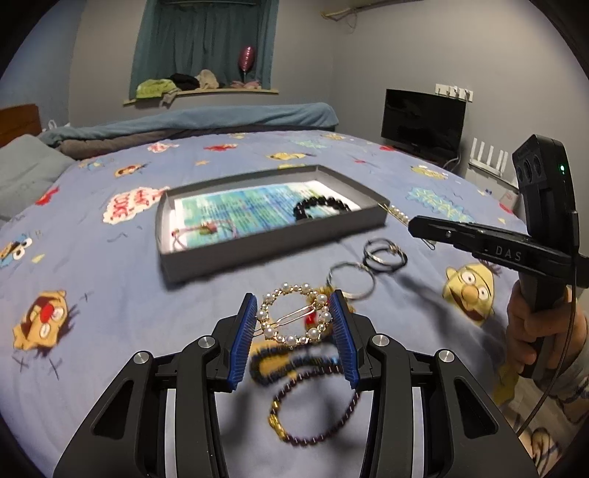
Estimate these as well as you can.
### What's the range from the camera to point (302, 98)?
2.22 m

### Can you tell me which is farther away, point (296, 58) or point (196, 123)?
Point (296, 58)

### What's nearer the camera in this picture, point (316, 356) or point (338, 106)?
Point (316, 356)

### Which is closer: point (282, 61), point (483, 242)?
Point (483, 242)

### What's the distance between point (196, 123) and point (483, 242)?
1.24 m

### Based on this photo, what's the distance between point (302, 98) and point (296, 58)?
0.51 m

